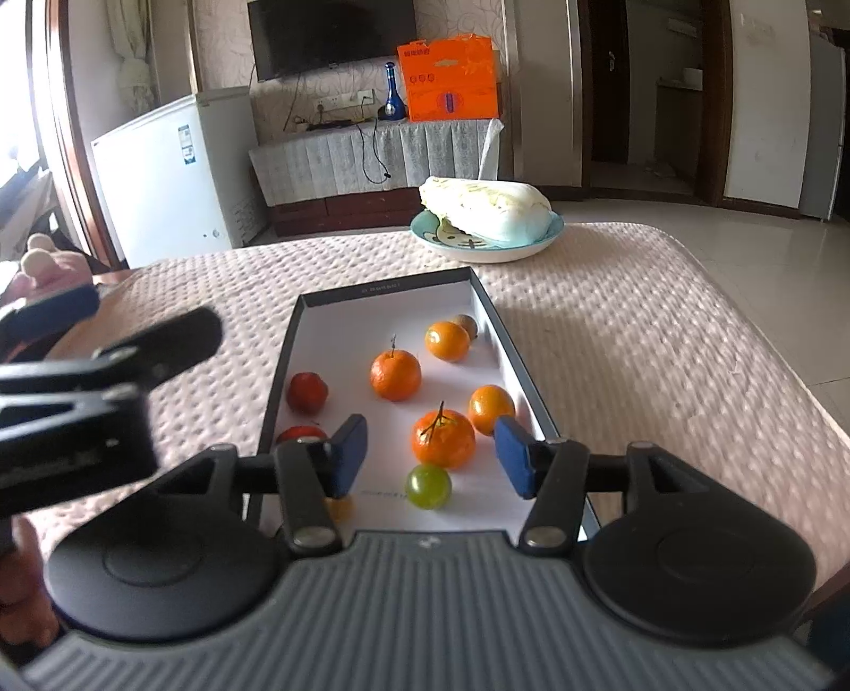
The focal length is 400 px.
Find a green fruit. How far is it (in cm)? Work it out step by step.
Location: (427, 486)
Edges: (405, 481), (451, 493)
Size in pixels = sqrt((451 - 405)^2 + (493 - 481)^2) = 48 px
Physical size ≈ 2.6 cm
Distance from the camera = focal length * physical size / size in pixels = 400 * 2.6 / 48 = 21.7 cm
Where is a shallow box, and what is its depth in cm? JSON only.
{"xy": [383, 289], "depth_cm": 37.9}
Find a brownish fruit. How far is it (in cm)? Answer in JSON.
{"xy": [466, 326], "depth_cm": 33.3}
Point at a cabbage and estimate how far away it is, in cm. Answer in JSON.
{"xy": [483, 208], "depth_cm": 46.5}
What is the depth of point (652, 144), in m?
2.83
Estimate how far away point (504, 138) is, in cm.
185.8
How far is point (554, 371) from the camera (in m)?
0.31
